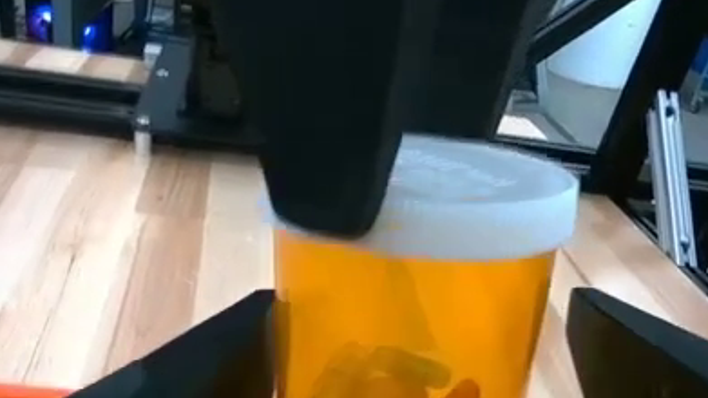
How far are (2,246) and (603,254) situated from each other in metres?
0.407

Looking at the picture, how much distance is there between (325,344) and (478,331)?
0.071 ft

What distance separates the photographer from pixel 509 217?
2.90 inches

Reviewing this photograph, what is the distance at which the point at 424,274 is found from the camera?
0.074 m

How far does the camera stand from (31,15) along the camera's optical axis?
198.7 centimetres

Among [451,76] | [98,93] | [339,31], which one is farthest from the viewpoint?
[98,93]

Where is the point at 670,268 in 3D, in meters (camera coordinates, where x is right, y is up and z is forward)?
(0.252, -0.055, 0.452)

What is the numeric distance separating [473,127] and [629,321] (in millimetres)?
44

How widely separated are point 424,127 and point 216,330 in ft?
0.174

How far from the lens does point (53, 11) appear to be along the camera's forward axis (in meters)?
1.635

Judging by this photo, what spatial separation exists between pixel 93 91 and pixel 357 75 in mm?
481

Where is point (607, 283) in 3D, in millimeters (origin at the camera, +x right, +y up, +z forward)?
(183, -61, 412)

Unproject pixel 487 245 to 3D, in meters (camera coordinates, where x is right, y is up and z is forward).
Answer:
(0.017, -0.006, 0.073)

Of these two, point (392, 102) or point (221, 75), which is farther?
point (221, 75)

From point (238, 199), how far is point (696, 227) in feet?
1.509

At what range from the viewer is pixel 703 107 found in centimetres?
417.8

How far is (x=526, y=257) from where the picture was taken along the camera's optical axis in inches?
3.04

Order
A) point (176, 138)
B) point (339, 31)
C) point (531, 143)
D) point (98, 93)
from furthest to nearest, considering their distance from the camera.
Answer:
point (531, 143) > point (98, 93) > point (176, 138) > point (339, 31)

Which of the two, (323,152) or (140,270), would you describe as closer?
(323,152)

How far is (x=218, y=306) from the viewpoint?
0.313m

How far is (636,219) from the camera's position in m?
0.517

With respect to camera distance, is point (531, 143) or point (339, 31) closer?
point (339, 31)

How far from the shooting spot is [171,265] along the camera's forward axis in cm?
33.6
